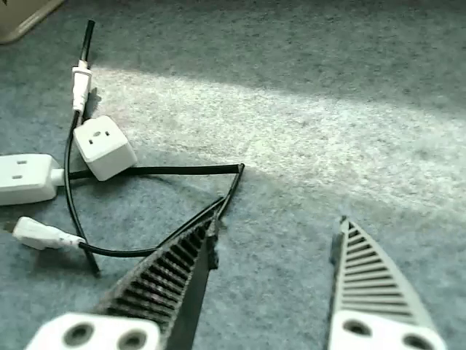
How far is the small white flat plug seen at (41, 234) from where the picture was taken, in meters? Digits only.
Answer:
0.190
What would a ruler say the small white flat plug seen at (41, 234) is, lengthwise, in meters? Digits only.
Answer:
0.034
